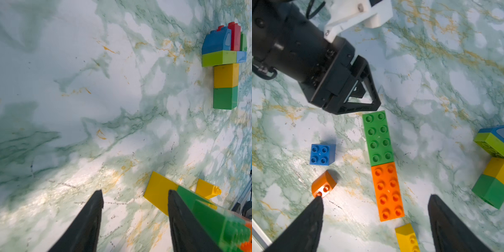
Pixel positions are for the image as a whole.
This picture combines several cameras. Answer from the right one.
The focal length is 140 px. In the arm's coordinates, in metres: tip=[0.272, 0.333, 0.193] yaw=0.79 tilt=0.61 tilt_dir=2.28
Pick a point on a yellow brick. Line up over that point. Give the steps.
Yellow brick: pixel (405, 237)
Spot straight below the gripper: (367, 165)
Gap right in the picture ≈ 0.065 m
Gap up in the picture ≈ -0.106 m
Picture right, in the arm's axes = (cos(yaw), sin(yaw)) = (cos(0.79), sin(0.79)) = (0.704, 0.710)
Picture up, in the arm's axes = (-sin(yaw), cos(yaw)) = (-0.710, 0.704)
Move = gap right × picture right + gap up × picture up = 0.065 × (0.704, 0.710) + (-0.106) × (-0.710, 0.704) = (0.121, -0.028) m
Target = tip + move = (0.272, 0.333) + (0.121, -0.028) = (0.393, 0.305) m
Length of the move = √(0.121² + (-0.028)²) = 0.124 m
Lined up before moving (within 0.02 m)? 0.124 ≥ 0.02, so no
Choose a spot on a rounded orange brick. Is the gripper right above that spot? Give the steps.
Rounded orange brick: pixel (324, 184)
Spot straight below the gripper: (367, 165)
Gap right in the picture ≈ -0.074 m
Gap up in the picture ≈ -0.027 m
Picture right, in the arm's axes = (cos(yaw), sin(yaw)) = (cos(0.79), sin(0.79)) = (0.704, 0.710)
Picture up, in the arm's axes = (-sin(yaw), cos(yaw)) = (-0.710, 0.704)
Move = gap right × picture right + gap up × picture up = -0.074 × (0.704, 0.710) + (-0.027) × (-0.710, 0.704) = (-0.033, -0.072) m
Target = tip + move = (0.272, 0.333) + (-0.033, -0.072) = (0.239, 0.261) m
Length of the move = √((-0.033)² + (-0.072)²) = 0.079 m
Lined up (within 0.02 m)? 0.079 ≥ 0.02, so no
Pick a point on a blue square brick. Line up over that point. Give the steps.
Blue square brick: pixel (322, 154)
Spot straight below the gripper: (367, 165)
Gap right in the picture ≈ -0.077 m
Gap up in the picture ≈ 0.021 m
Picture right, in the arm's axes = (cos(yaw), sin(yaw)) = (cos(0.79), sin(0.79)) = (0.704, 0.710)
Picture up, in the arm's axes = (-sin(yaw), cos(yaw)) = (-0.710, 0.704)
Move = gap right × picture right + gap up × picture up = -0.077 × (0.704, 0.710) + 0.021 × (-0.710, 0.704) = (-0.069, -0.040) m
Target = tip + move = (0.272, 0.333) + (-0.069, -0.040) = (0.203, 0.293) m
Length of the move = √((-0.069)² + (-0.040)²) = 0.080 m
Lined up before moving (within 0.02 m)? 0.080 ≥ 0.02, so no
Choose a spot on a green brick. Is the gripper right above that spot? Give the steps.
Green brick: pixel (377, 137)
Spot straight below the gripper: (367, 165)
Gap right in the picture ≈ 0.011 m
Gap up in the picture ≈ 0.046 m
Picture right, in the arm's axes = (cos(yaw), sin(yaw)) = (cos(0.79), sin(0.79)) = (0.704, 0.710)
Picture up, in the arm's axes = (-sin(yaw), cos(yaw)) = (-0.710, 0.704)
Move = gap right × picture right + gap up × picture up = 0.011 × (0.704, 0.710) + 0.046 × (-0.710, 0.704) = (-0.025, 0.040) m
Target = tip + move = (0.272, 0.333) + (-0.025, 0.040) = (0.247, 0.373) m
Length of the move = √((-0.025)² + 0.040²) = 0.047 m
Lined up (within 0.02 m)? 0.047 ≥ 0.02, so no
